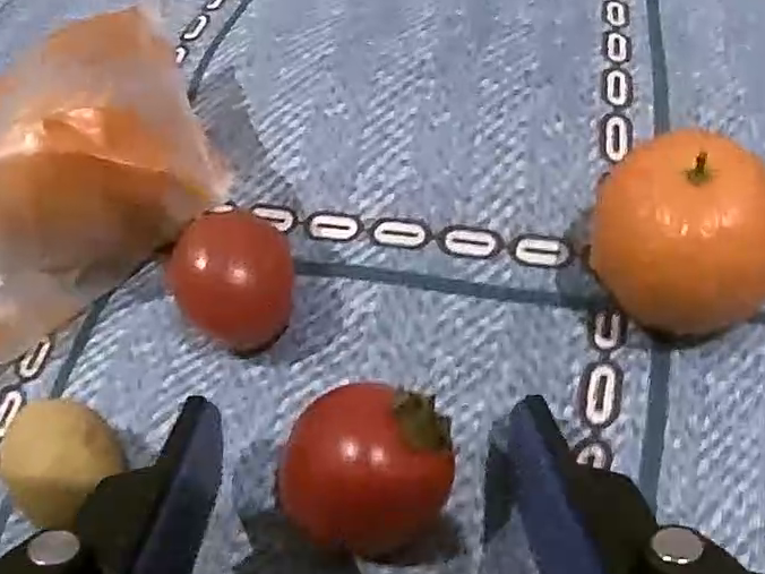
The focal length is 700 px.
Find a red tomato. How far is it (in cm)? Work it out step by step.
Pixel: (369, 455)
Opposite edges: (286, 447), (448, 491)
Size in the image = √((448 - 286)² + (491 - 447)²) = 168 px
Real size ≈ 2.7 cm
Depth = focal length · real size / size in the image = 700 · 2.7 / 168 = 11.3 cm
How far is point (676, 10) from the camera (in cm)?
18.4
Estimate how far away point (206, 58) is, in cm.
20.9
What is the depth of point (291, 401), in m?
0.139
